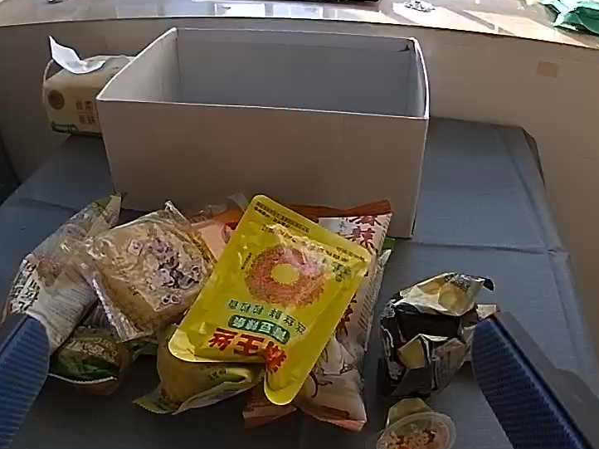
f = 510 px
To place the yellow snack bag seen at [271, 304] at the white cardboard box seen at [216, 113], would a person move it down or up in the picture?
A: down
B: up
B: up
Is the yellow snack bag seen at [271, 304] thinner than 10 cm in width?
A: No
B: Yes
B: Yes
